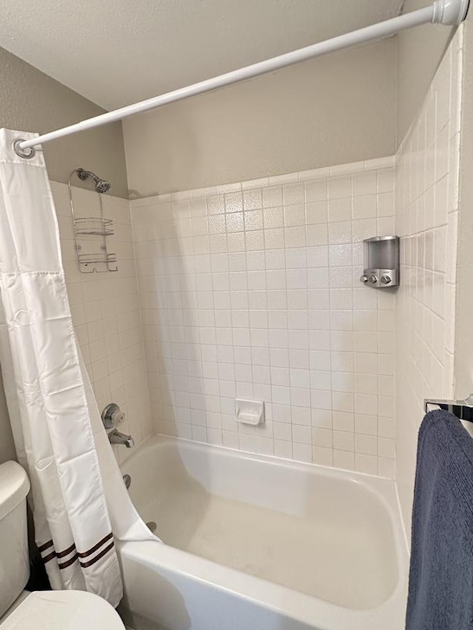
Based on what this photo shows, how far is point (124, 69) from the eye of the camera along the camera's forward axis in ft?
4.10

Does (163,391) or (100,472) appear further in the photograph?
(163,391)

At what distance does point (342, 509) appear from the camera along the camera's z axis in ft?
5.18

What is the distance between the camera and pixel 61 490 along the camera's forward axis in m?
1.10

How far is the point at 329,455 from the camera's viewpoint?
5.29ft

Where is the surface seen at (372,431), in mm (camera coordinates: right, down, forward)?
(659, 555, 1507)

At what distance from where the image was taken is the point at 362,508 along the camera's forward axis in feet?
4.96

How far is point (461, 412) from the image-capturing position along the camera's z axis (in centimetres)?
54

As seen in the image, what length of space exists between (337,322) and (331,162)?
2.47 feet

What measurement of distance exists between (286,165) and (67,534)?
5.83 feet

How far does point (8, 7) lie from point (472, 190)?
1.46 m

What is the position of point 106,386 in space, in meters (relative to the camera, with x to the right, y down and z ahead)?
(-0.69, 0.37, 1.60)

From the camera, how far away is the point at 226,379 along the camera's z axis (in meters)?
1.73

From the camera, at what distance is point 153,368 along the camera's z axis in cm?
190

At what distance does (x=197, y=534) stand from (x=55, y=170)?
191cm

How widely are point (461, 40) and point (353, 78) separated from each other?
36.2 inches

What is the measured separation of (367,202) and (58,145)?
1423 millimetres

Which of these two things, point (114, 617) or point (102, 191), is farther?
point (102, 191)

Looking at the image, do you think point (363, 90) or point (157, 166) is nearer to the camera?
point (363, 90)

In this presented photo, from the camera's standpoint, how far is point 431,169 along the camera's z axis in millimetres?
733

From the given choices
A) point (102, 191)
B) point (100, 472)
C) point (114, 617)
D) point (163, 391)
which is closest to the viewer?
point (114, 617)

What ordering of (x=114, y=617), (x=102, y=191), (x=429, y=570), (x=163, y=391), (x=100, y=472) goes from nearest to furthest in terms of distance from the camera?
(x=429, y=570) < (x=114, y=617) < (x=100, y=472) < (x=102, y=191) < (x=163, y=391)

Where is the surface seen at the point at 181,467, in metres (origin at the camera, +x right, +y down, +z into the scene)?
(-0.34, 0.93, 1.90)
